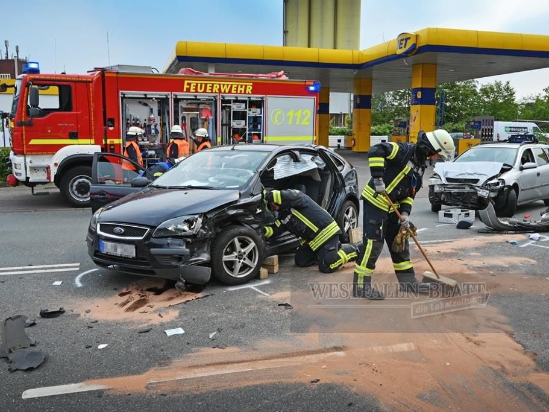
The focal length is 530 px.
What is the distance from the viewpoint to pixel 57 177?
11.9m

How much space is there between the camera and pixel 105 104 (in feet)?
39.4

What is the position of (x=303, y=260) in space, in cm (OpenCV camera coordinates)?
(36, 67, 657)

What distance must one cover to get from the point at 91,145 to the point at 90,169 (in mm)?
531

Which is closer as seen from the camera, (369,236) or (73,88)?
(369,236)

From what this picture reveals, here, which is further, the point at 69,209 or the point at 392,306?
the point at 69,209

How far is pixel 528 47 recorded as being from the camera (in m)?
20.6

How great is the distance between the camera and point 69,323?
4.72m

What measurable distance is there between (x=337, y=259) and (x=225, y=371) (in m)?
2.83

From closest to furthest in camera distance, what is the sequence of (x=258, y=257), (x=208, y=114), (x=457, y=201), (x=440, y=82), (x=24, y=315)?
(x=24, y=315) → (x=258, y=257) → (x=457, y=201) → (x=208, y=114) → (x=440, y=82)

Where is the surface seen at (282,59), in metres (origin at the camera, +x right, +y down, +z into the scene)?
(0.36, -6.77, 24.45)

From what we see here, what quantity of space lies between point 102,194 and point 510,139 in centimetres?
1916

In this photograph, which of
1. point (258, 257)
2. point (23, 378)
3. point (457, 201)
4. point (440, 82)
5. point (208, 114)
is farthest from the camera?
point (440, 82)

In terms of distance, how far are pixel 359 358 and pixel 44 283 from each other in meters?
3.73

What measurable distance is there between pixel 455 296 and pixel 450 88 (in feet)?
185

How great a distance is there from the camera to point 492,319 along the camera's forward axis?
15.8 feet

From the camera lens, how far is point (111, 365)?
3.87 meters

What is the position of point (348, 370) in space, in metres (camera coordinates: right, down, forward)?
(0.53, 1.18, 3.79)

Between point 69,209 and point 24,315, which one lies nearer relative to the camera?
point 24,315

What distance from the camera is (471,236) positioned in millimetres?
8769

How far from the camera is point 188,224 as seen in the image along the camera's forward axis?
208 inches

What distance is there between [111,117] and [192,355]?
9164 mm

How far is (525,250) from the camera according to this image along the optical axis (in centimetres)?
776
